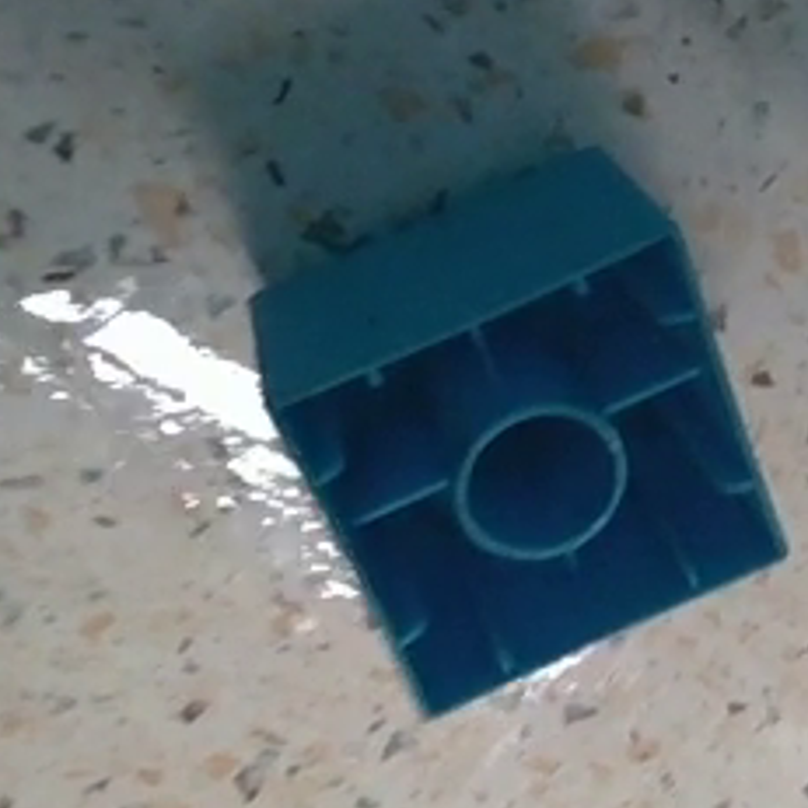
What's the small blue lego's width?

The small blue lego: about 31 mm.

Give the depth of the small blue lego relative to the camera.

The small blue lego sits about 101 mm away.

